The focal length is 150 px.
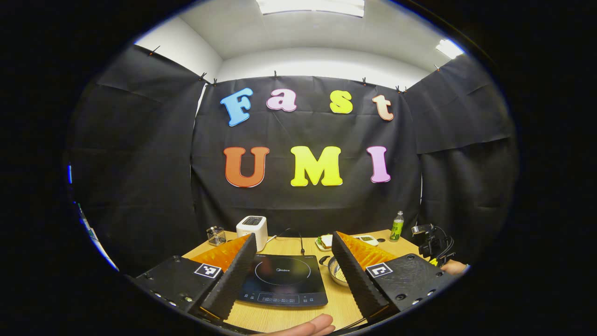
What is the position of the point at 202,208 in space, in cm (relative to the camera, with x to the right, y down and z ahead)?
(-69.4, 32.2, 89.9)

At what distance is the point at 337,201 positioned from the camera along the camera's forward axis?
37.93 inches

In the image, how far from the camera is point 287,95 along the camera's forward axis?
1063mm

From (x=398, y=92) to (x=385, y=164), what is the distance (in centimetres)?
95.5

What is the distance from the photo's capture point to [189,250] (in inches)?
27.63

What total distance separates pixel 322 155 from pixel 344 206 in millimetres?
437

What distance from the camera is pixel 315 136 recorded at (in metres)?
1.03

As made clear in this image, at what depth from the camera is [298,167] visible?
1001mm

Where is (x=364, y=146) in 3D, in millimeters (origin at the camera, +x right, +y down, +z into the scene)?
(507, -199, 1027)

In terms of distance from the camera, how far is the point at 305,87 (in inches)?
43.07

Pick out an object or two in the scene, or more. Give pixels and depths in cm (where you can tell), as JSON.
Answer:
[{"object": "cooktop", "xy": [281, 280], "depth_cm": 35.7}, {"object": "pot", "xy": [333, 271]}]

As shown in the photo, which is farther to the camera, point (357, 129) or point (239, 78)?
point (239, 78)

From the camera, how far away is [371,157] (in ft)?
3.29

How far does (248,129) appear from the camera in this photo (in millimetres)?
1009

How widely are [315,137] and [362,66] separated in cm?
132.8

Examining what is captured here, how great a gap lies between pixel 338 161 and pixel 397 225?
24.46 inches

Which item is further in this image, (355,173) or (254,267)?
(355,173)

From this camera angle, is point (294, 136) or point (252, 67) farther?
point (252, 67)
